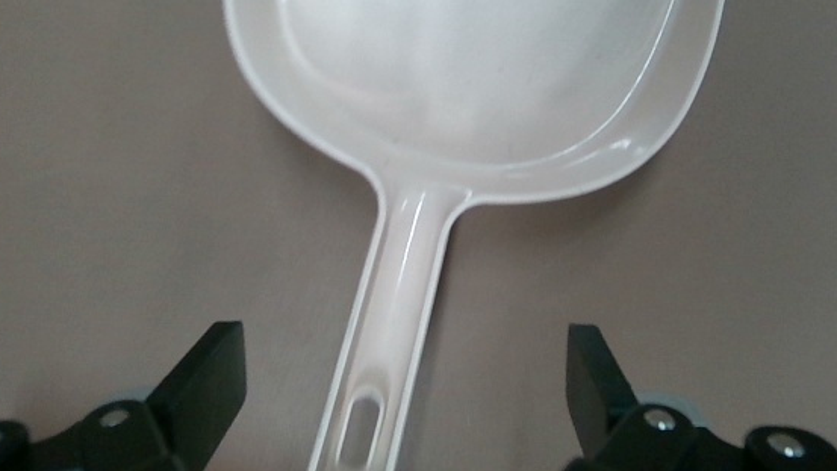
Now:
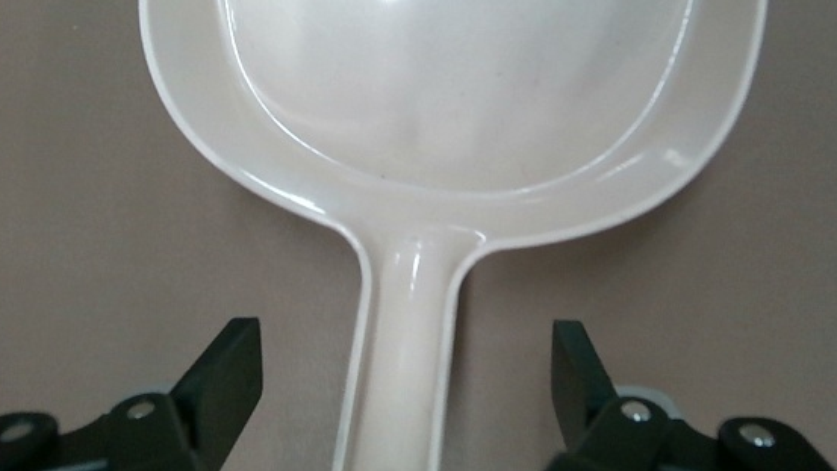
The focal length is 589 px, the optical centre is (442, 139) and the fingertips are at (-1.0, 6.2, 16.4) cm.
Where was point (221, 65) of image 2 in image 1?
[278, 34]
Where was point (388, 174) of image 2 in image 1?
[400, 141]
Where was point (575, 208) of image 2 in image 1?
[547, 181]
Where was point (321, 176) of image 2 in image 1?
[348, 134]
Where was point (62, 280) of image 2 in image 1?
[122, 193]
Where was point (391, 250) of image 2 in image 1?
[400, 197]
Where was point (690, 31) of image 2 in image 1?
[658, 54]
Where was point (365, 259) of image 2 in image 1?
[382, 200]
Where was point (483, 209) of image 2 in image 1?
[475, 177]
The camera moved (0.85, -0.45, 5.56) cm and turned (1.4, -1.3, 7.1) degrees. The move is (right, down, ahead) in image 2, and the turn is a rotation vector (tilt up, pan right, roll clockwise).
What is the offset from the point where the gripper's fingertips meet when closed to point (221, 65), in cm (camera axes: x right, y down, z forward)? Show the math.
In image 1: (278, 34)
Lens distortion: small
With the camera's turn undone = (278, 34) rotated by (-1.4, 1.3, -7.1) degrees = (282, 69)
Shift in x = 282 - 221 = 61 px
Pixels from centre = 282 - 442 = -160 px
Depth = (focal length × move right - pixels from centre × move ahead) / shift = (589 × 0.85 - (-160) × 5.56) / 61 = (500.65 - (-889.6)) / 61 = 1390.25 / 61 = 22.8 cm
Right of the camera = (x - centre x) × depth / focal length = (221 - 442) × 22.8 / 589 = -8.6 cm
Down from the camera = (y - centre y) × depth / focal length = (65 - 139) × 22.8 / 589 = -2.9 cm
From the fingertips = (right, down, depth) - fingertips = (-8.6, -2.9, 22.8) - (-1.0, 6.2, 16.4) = (-7.6, -9.1, 6.4) cm
Would closing now pinch that exact spot? no
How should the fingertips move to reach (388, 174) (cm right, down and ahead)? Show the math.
In image 1: (400, 141)
Lens distortion: small
With the camera's turn undone = (400, 141) rotated by (-1.4, 1.3, -7.1) degrees = (415, 160)
Shift in x = 415 - 388 = 27 px
Pixels from centre = 415 - 442 = -27 px
Depth = (focal length × move right - pixels from centre × move ahead) / shift = (589 × 0.85 - (-27) × 5.56) / 27 = (500.65 - (-150.12)) / 27 = 650.77 / 27 = 24.1 cm
Right of the camera = (x - centre x) × depth / focal length = (388 - 442) × 24.1 / 589 = -2.2 cm
Down from the camera = (y - centre y) × depth / focal length = (174 - 139) × 24.1 / 589 = 1.4 cm
From the fingertips = (right, down, depth) - fingertips = (-2.2, 1.4, 24.1) - (-1.0, 6.2, 16.4) = (-1.2, -4.8, 7.7) cm
Would closing now pinch that exact spot? no
